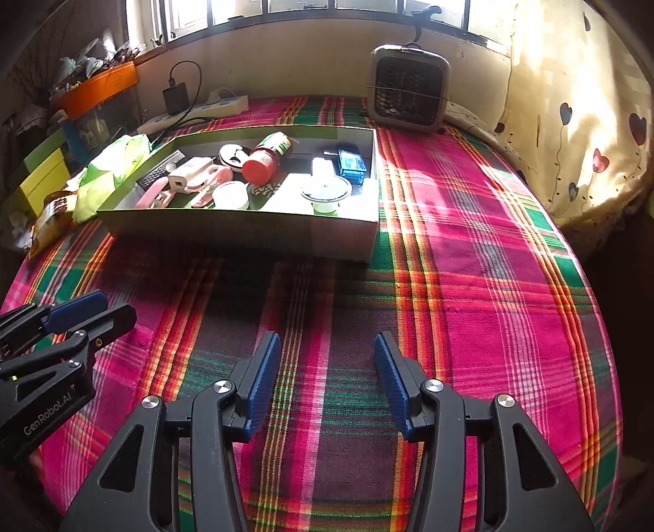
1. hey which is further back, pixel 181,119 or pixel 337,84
pixel 337,84
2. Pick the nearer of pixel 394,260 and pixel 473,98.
pixel 394,260
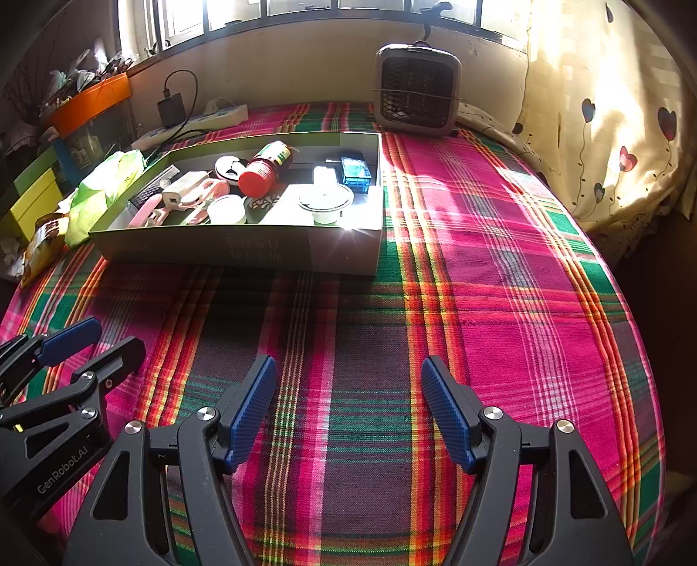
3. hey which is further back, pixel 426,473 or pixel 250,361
pixel 250,361
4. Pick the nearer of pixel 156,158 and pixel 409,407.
pixel 409,407
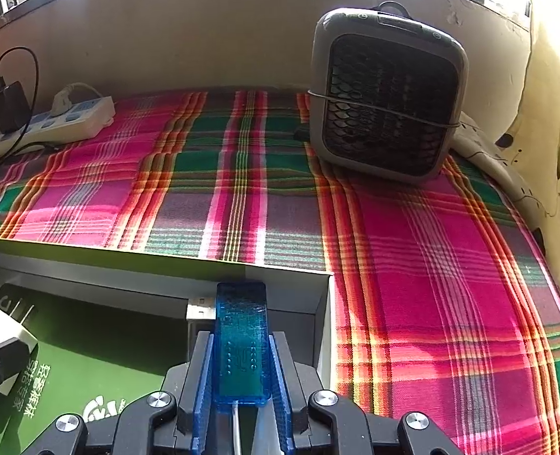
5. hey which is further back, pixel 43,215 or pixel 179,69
pixel 179,69
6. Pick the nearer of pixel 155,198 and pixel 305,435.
pixel 305,435
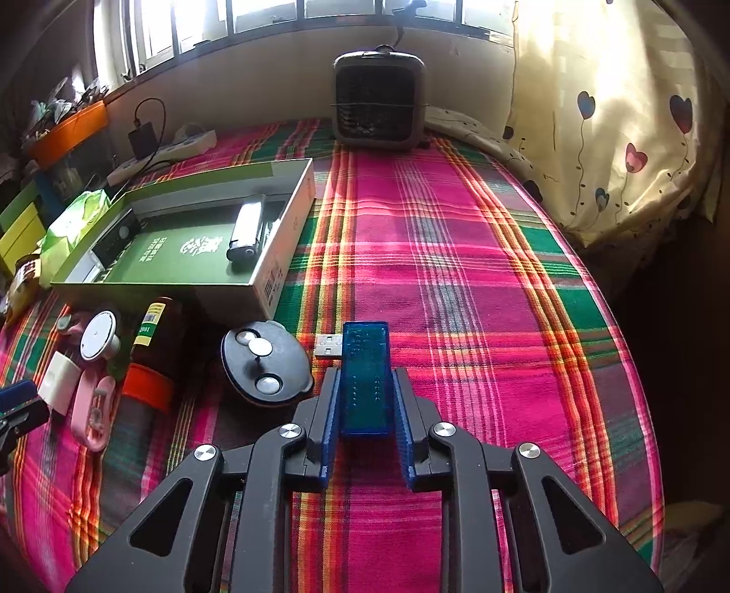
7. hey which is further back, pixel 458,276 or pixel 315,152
pixel 315,152
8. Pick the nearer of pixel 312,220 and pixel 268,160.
pixel 312,220
